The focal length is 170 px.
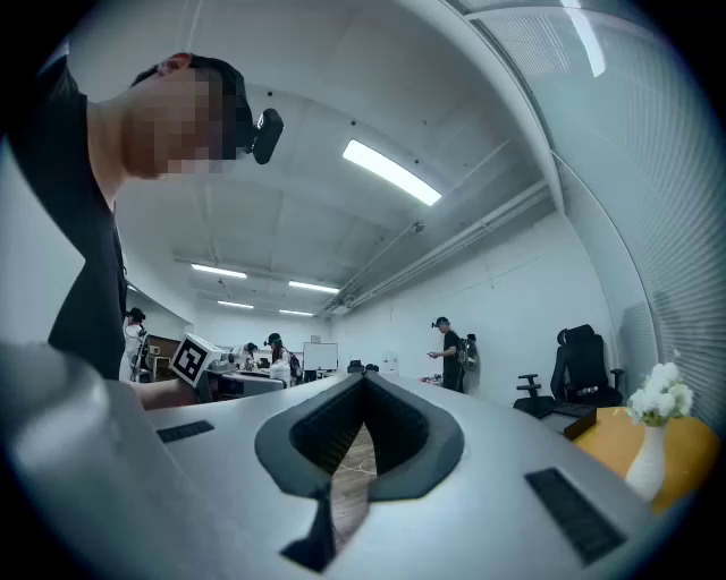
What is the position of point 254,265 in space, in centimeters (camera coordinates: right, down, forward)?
(-305.9, -63.9, 430.4)

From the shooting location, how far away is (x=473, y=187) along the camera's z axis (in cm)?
204.0

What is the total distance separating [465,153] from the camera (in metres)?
1.874

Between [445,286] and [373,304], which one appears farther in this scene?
[373,304]

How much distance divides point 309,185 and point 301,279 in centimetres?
307.7

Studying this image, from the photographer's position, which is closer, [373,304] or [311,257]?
[311,257]

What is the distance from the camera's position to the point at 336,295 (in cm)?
477.0

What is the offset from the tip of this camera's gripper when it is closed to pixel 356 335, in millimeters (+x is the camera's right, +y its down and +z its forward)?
(-237, 1490, 5344)

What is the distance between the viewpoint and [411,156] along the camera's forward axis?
2048 millimetres

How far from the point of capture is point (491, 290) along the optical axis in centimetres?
220.8

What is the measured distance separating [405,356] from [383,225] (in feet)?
9.111

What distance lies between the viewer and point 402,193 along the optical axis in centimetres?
266.3

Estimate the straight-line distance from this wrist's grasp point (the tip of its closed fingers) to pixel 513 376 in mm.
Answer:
2755

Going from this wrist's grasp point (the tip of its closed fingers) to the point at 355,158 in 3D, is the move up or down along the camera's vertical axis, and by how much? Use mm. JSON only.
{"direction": "up", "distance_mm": 1265}

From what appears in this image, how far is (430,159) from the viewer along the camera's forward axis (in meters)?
2.032

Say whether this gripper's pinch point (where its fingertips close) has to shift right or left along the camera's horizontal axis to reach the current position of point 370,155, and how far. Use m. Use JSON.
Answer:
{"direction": "right", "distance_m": 0.063}

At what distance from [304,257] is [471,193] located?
12.481 feet

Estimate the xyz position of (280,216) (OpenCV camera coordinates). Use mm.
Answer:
(-1613, -1386, 2990)

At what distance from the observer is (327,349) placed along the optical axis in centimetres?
534.4

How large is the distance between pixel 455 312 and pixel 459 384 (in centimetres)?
117.4

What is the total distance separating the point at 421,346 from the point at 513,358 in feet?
5.507

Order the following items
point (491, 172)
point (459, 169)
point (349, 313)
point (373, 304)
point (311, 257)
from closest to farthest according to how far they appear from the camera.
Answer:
point (491, 172), point (459, 169), point (311, 257), point (373, 304), point (349, 313)

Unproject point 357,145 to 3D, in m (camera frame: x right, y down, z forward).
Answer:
(-0.056, -1.268, 1.262)

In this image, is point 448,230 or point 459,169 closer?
point 459,169

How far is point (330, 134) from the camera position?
1744 mm

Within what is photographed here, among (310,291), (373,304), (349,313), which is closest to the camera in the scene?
(373,304)

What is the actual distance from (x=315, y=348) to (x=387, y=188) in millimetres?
4774
